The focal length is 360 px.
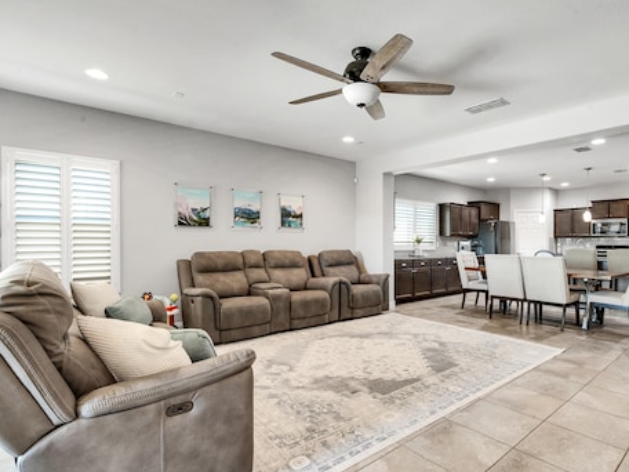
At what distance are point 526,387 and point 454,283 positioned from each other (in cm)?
526

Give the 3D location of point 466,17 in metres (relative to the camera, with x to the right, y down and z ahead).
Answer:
(1.04, -1.47, 2.36)

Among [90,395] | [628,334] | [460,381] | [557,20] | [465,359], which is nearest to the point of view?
[90,395]

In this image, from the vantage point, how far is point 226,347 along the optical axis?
415cm

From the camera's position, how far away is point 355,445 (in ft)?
6.62

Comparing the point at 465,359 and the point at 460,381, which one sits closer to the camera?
the point at 460,381

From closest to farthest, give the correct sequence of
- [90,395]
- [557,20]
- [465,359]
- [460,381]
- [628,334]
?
[90,395] < [557,20] < [460,381] < [465,359] < [628,334]

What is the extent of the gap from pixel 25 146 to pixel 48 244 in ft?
3.38

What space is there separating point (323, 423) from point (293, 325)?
2.44 m

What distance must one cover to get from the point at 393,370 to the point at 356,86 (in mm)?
2388

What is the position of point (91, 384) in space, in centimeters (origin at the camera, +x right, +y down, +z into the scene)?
(-86, 59, 155)

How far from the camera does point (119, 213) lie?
185 inches

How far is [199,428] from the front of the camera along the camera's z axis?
158cm

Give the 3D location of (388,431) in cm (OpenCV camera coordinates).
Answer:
(46, 119, 213)

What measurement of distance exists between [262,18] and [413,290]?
550 cm

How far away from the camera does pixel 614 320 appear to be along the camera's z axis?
4676 millimetres

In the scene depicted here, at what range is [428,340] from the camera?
4039 mm

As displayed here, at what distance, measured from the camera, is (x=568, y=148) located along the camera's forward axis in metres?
5.22

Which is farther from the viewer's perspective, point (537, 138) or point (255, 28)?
point (537, 138)

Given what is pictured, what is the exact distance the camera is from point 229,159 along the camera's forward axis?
5488mm

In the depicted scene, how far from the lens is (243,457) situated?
5.58 feet

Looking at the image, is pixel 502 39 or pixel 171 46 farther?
pixel 171 46

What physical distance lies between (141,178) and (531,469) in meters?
4.87
